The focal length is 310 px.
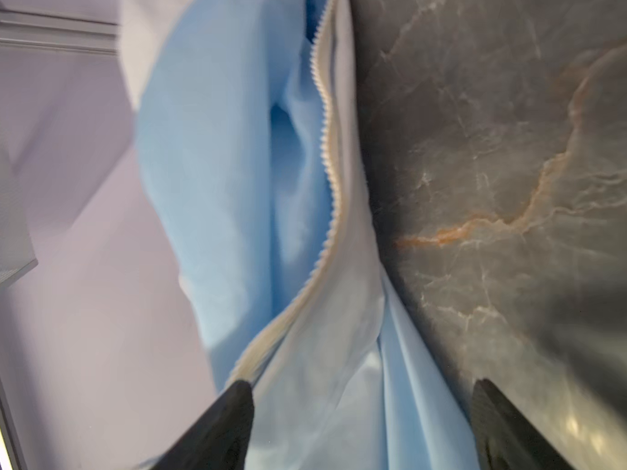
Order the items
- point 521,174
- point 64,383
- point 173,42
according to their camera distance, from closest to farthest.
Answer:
point 521,174 < point 173,42 < point 64,383

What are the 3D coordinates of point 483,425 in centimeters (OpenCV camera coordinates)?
(4.1, 4.3, 6.9)

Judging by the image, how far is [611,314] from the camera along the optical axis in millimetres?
67

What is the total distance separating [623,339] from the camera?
6.6 cm

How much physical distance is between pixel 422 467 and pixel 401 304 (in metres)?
0.07

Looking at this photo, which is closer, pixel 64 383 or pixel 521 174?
pixel 521 174

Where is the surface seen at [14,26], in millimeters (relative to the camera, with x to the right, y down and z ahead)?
(-368, -245, 434)

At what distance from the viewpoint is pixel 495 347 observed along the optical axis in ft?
0.34

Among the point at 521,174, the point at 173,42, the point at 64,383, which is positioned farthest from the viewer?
the point at 64,383

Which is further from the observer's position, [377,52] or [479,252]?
[377,52]

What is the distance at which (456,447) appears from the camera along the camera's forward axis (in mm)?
122

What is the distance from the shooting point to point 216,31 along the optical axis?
120 millimetres

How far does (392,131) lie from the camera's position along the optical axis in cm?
13.9

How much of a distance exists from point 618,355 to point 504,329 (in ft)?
0.11

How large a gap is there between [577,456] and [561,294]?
1.83 inches

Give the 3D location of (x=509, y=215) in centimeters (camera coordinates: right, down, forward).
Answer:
(6.4, -0.6, 9.0)

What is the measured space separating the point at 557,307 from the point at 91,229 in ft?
1.95

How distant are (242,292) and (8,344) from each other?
553 mm

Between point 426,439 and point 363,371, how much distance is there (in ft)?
0.13

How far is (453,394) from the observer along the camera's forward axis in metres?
0.13

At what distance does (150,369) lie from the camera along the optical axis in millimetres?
585

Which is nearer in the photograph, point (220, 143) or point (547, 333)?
point (547, 333)

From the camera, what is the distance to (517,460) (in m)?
0.06
